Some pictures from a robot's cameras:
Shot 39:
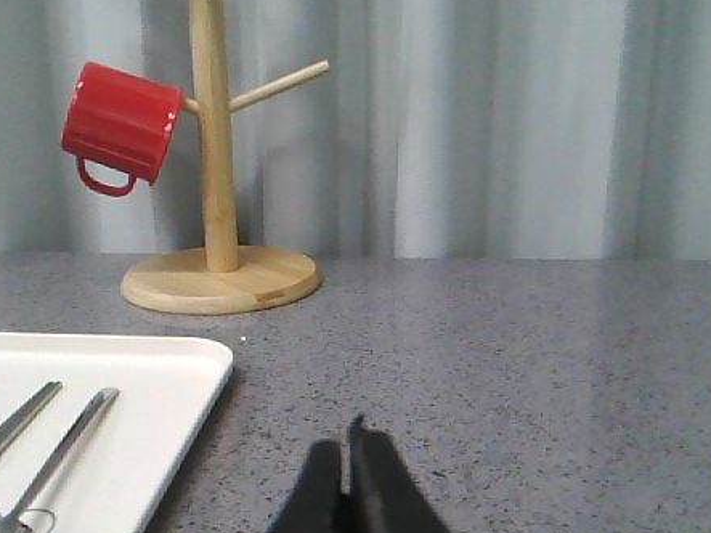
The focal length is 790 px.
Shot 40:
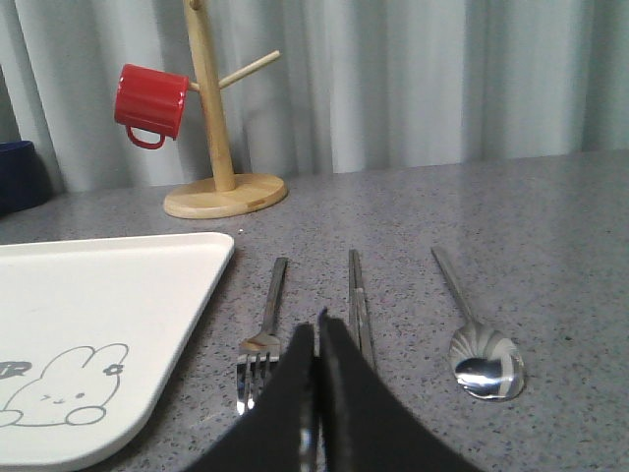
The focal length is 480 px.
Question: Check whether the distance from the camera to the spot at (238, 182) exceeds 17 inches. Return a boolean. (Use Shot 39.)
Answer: true

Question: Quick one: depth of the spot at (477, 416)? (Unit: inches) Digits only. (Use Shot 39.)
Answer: 15.6

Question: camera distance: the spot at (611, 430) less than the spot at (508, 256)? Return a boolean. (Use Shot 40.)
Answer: true

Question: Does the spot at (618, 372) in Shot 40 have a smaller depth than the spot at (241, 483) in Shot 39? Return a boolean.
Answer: true

